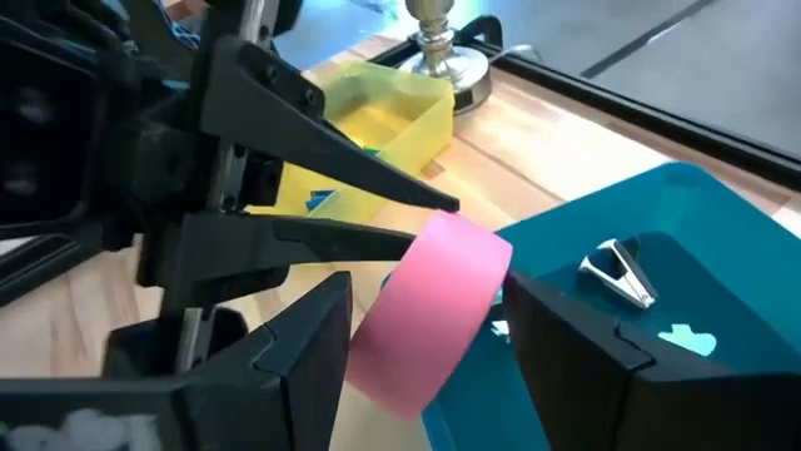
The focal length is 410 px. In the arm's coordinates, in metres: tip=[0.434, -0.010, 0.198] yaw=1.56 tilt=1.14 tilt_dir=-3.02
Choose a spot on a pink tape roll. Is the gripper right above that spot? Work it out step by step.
Pink tape roll: pixel (432, 306)
Where the gripper would land: (437, 292)
Gap right in the image ≈ 0.000 m
Gap up in the image ≈ -0.007 m
Image right, in the arm's axes = (cos(yaw), sin(yaw)) = (cos(1.56), sin(1.56)) = (0.011, 1.000)
Image up, in the arm's axes = (-sin(yaw), cos(yaw)) = (-1.000, 0.011)
Move = gap right × image right + gap up × image up = 0.000 × (0.011, 1.000) + (-0.007) × (-1.000, 0.011) = (0.007, 0.000) m
New position = tip + move = (0.434, -0.010) + (0.007, 0.000) = (0.441, -0.010) m
Length of the move = √(0.007² + 0.000²) = 0.007 m
Lined up (within 0.02 m)? 0.007 < 0.02, so yes
